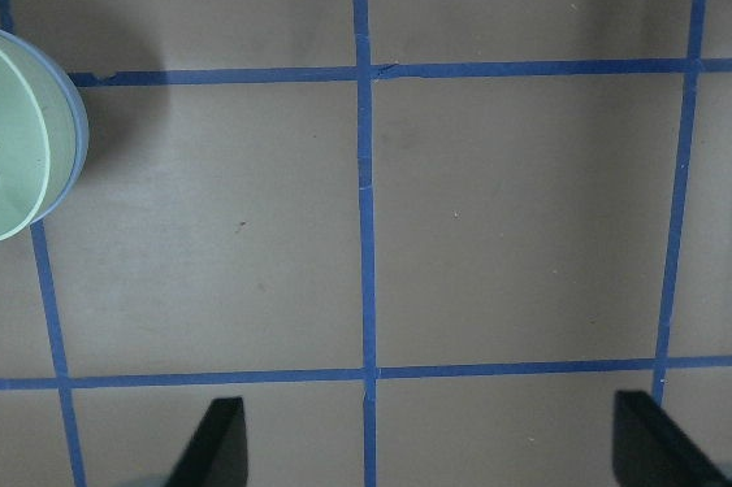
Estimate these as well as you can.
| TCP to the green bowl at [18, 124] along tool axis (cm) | 27.0 |
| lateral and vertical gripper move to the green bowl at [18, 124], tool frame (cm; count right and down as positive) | [-26.5, -7.4] |
